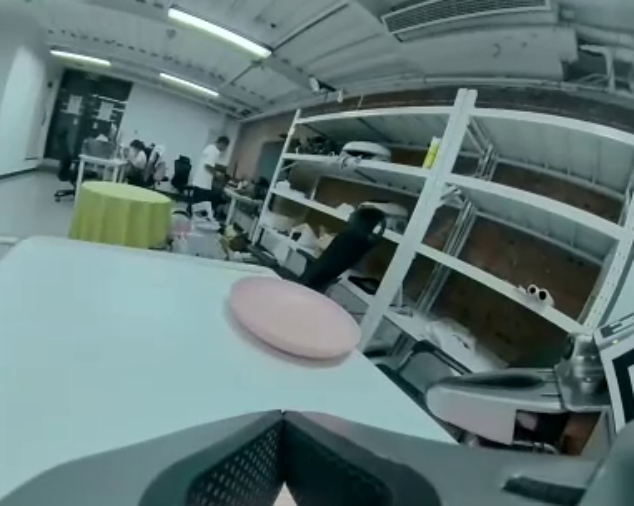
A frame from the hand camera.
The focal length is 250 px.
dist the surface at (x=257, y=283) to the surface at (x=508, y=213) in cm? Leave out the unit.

161

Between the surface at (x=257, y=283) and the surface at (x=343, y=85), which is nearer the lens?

surface at (x=257, y=283)

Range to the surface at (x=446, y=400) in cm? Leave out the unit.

16

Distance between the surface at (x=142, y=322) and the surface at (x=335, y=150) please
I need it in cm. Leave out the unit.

228

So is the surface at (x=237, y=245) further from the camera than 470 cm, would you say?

No

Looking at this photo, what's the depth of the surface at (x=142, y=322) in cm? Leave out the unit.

29

